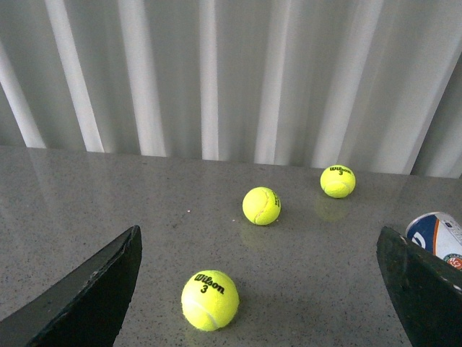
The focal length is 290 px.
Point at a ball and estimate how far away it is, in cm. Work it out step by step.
Position in the image: (209, 296)
Edges: (181, 300), (238, 300)
Size in the image = 238 - 181 = 57 px
Physical size ≈ 6.7 cm
Depth = focal length × physical size / size in the image = 290 × 6.7 / 57 = 34.1 cm
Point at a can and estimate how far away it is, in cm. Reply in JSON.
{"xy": [434, 230], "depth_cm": 36.3}
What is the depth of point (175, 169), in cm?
66.9
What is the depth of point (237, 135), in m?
0.69
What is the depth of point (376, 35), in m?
0.55
